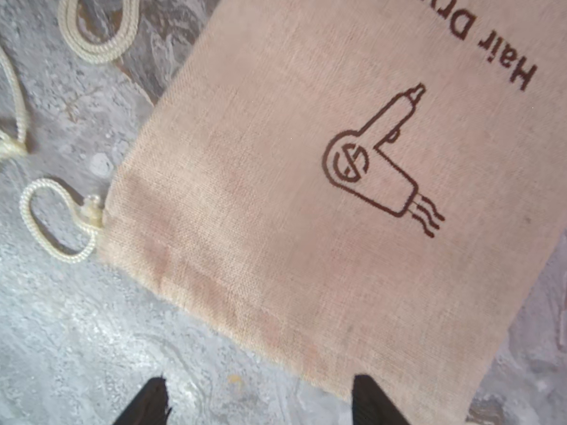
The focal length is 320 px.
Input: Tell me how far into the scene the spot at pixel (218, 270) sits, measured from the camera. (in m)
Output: Roughly 0.157 metres.
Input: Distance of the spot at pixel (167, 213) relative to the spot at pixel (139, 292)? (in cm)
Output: Somewhere around 3.9 centimetres.
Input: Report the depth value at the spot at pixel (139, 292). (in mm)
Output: Roughly 151 millimetres.
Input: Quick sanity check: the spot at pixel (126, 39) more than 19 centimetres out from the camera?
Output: No
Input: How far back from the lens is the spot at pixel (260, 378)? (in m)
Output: It's roughly 0.166 metres from the lens.
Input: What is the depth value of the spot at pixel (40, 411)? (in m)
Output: 0.146 metres, roughly.
